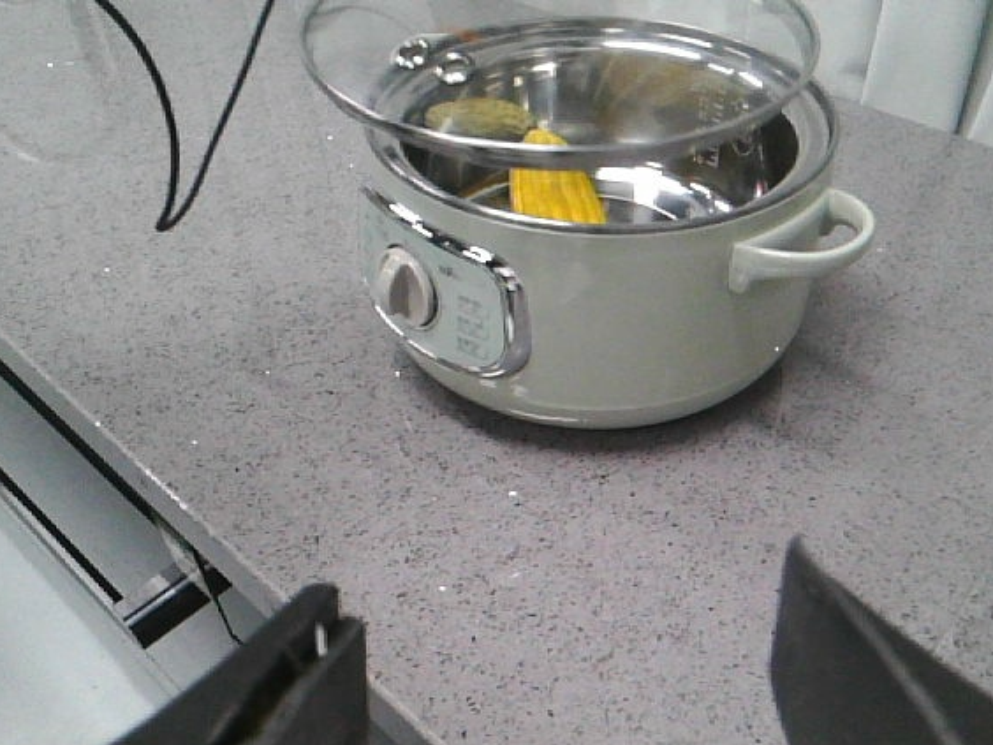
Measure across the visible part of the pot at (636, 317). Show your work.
True size ≈ 23.4 cm
Edge pixels: (365, 235), (861, 204)
Size in pixels = √((861 − 365)² + (235 − 204)²) = 497 px
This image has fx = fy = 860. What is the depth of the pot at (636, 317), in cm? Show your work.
Distance = focal length × true size ÷ size in pixels = 860 × 23.4 ÷ 497 = 40.5 cm
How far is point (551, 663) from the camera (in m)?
0.36
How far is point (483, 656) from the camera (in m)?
0.36
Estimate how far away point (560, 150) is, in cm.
38.5
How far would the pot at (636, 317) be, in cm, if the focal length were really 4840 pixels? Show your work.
Distance = focal length × true size ÷ size in pixels = 4840 × 23.4 ÷ 497 = 227.9 cm
